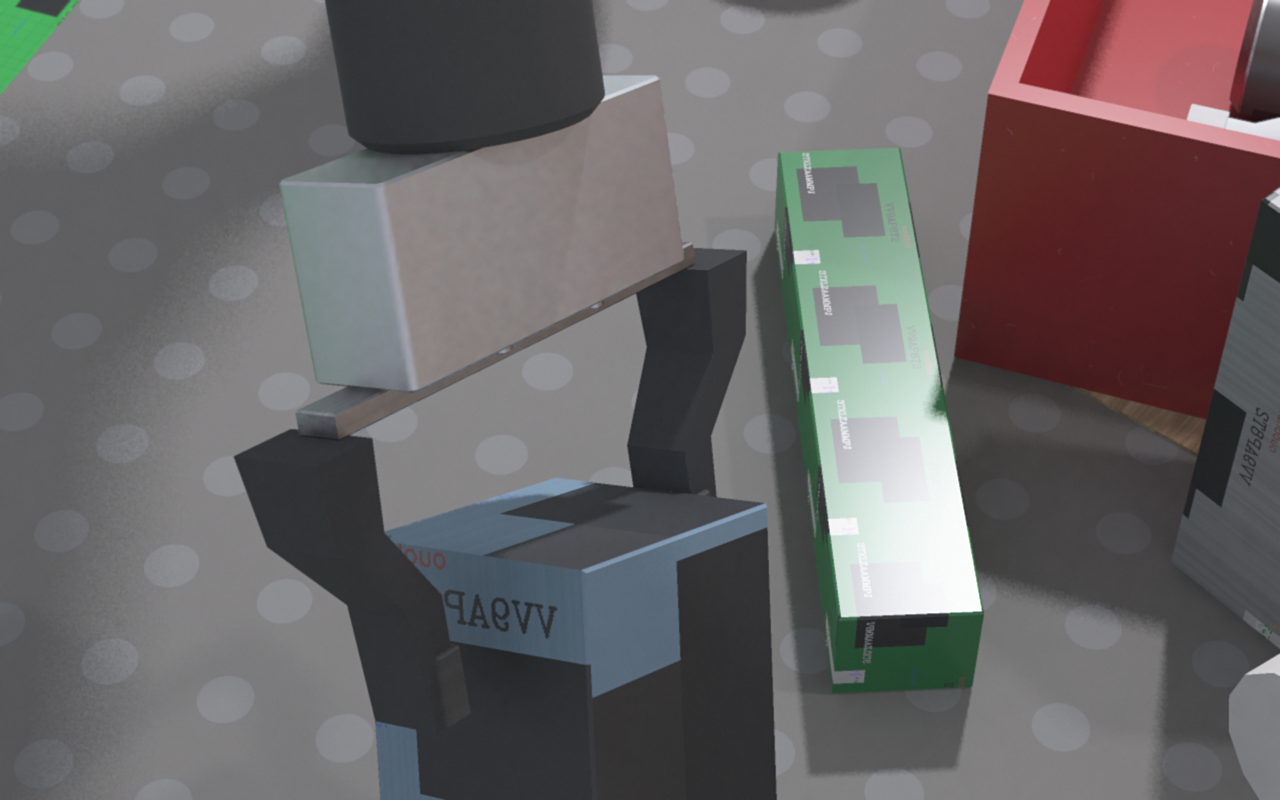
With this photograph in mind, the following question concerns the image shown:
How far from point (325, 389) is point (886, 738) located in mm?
233

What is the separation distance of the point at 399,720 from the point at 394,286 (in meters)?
0.101

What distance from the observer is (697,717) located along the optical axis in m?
0.580

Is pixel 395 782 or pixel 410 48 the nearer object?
pixel 410 48

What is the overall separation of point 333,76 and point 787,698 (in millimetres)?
336

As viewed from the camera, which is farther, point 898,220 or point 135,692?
point 898,220

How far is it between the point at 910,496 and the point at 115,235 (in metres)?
0.319

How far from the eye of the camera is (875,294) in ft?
2.688

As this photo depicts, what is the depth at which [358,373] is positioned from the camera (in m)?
0.527

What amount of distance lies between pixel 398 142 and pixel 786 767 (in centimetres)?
28.6

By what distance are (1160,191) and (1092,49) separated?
20.2 centimetres

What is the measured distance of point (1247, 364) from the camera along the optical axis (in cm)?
71.0

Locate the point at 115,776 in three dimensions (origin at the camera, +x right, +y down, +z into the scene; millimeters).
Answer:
(-158, 113, 740)

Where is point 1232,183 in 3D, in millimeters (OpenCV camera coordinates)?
(182, -66, 754)

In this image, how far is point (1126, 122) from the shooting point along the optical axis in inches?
29.61

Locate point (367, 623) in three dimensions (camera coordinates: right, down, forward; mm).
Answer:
(-60, 49, 541)

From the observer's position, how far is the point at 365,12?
0.521 metres

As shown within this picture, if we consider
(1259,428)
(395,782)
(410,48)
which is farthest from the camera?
(1259,428)

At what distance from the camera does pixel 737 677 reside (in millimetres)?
592

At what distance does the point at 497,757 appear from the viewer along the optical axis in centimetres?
56.6

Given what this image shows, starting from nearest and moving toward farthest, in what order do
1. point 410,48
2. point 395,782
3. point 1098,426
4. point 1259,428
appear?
point 410,48 < point 395,782 < point 1259,428 < point 1098,426

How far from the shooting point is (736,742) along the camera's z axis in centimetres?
59.4
